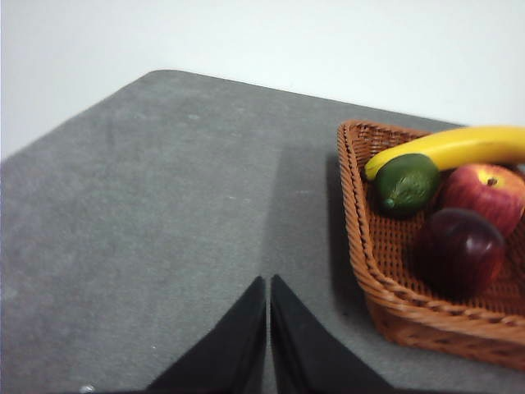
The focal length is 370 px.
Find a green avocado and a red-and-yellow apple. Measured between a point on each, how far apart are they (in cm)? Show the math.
Green avocado: at (407, 180), depth ≈ 34.5 cm
Red-and-yellow apple: at (489, 189), depth ≈ 31.5 cm
Offset in the image plane ≈ 5.8 cm
Depth offset = 34.5 - 31.5 = 3.0 cm
Total distance = √(offset in the image plane² + depth offset²) = √(5.8² + 3.0²) = 6.5 cm
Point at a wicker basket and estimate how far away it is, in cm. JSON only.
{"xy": [481, 328], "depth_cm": 20.2}
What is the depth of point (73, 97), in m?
0.752
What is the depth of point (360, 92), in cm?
70.0
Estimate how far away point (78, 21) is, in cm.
68.0
